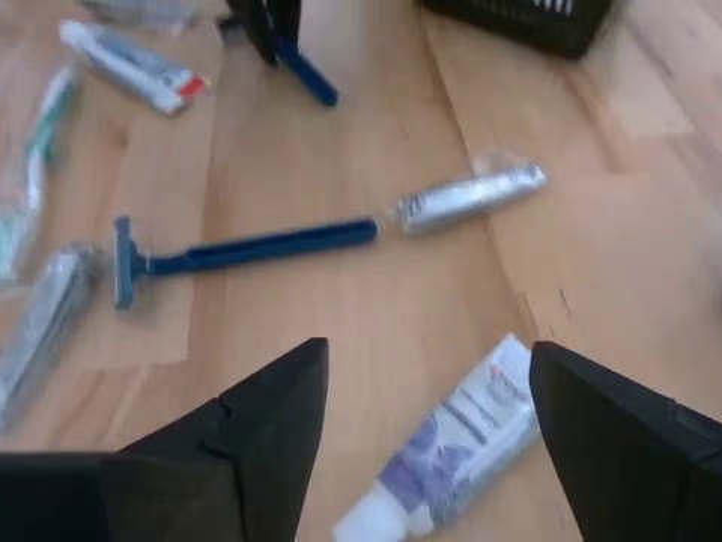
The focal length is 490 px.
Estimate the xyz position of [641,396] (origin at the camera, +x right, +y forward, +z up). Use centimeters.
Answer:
(4.3, 7.2, -1.9)

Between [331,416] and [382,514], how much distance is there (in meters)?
0.046

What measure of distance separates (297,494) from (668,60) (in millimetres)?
350

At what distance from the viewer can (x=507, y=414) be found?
0.546 ft

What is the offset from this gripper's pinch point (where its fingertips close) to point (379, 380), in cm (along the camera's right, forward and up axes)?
(-1.0, 8.1, -2.3)

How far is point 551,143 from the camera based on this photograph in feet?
0.859

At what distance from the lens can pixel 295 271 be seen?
0.221 meters

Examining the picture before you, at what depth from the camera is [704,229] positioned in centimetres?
22.3

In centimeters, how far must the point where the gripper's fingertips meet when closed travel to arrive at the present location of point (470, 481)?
6.7

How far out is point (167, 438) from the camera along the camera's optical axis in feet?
0.212

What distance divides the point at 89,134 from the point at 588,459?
0.299 m

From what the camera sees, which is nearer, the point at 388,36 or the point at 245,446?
the point at 245,446

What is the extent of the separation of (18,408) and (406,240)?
0.552 ft

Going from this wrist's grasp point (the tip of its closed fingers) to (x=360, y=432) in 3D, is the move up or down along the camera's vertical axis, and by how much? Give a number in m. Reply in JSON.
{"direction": "down", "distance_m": 0.040}

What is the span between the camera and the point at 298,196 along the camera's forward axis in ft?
0.812

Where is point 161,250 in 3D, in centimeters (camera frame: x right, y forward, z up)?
(-9.2, 23.2, 0.9)

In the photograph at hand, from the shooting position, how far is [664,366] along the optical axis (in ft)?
0.607

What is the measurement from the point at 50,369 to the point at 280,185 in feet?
0.418

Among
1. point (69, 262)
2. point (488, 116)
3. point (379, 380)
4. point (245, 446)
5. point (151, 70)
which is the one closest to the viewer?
point (245, 446)

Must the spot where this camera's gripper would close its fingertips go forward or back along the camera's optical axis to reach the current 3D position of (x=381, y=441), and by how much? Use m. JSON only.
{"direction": "forward", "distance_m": 0.067}

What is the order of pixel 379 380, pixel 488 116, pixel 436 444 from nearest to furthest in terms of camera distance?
pixel 436 444 → pixel 379 380 → pixel 488 116

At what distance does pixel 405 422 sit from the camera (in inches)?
7.04

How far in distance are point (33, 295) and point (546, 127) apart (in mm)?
264

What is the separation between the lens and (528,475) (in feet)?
0.542

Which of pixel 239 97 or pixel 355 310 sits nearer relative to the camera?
pixel 355 310

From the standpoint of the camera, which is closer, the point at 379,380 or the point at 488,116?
the point at 379,380

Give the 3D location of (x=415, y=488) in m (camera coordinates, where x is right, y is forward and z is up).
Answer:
(0.017, 0.146, -0.066)
